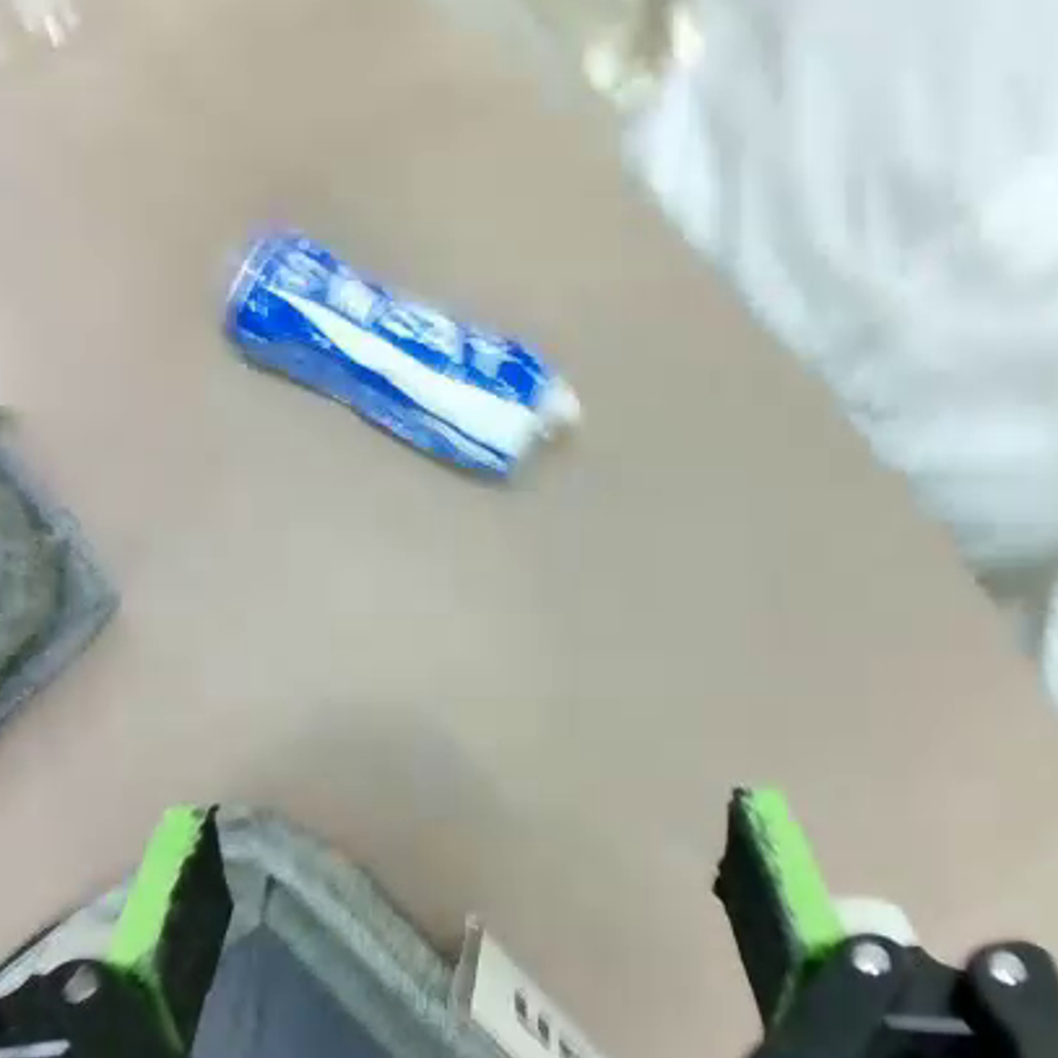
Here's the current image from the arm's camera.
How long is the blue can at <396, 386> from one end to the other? 13.6 cm
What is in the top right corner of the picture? It is a pale, whitish material that looks crumpled, like plastic or cloth.
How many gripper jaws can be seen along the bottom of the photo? Two
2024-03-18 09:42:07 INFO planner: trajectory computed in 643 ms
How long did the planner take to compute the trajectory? The planner took 643 ms to compute the trajectory.
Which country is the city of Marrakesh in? Morocco
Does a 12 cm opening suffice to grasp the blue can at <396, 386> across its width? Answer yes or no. yes
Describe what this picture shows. A blurry view from above shows a gripper's two jaws over a beige surface with a drink container, some grey items and pale, crumpled material around the edges.
